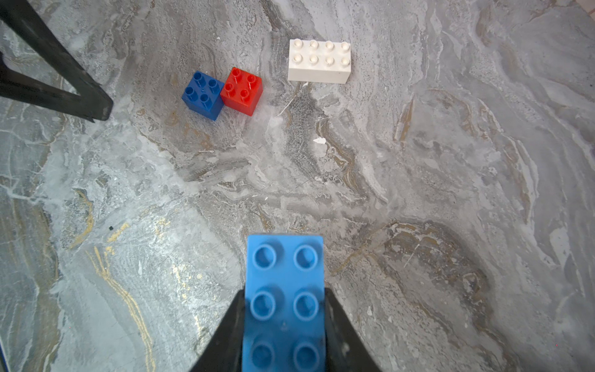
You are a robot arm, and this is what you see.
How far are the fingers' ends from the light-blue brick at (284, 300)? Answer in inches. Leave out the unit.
0.7
